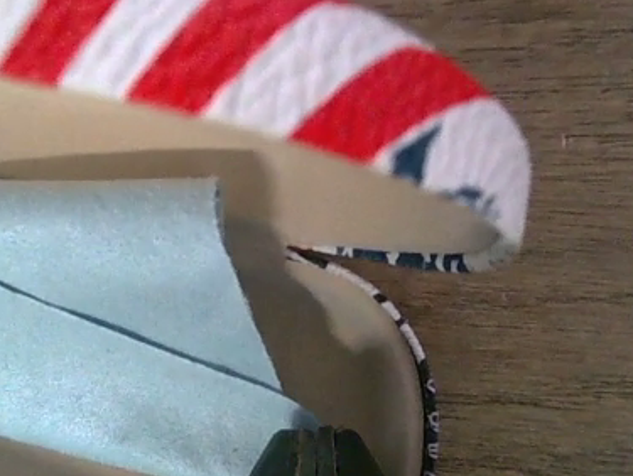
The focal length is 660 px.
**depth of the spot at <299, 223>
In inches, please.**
Close to 3.9 in.

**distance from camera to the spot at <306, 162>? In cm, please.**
Its depth is about 9.3 cm.

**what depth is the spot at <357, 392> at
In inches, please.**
The depth is 4.1 in.

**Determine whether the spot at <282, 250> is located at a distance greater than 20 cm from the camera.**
no

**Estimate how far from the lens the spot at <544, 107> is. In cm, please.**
That's 9.9 cm.

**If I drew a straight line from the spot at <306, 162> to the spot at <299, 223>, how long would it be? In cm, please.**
That's roughly 1.1 cm.

